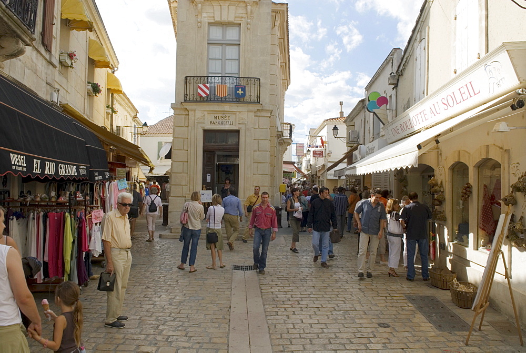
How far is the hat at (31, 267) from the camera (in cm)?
357.8
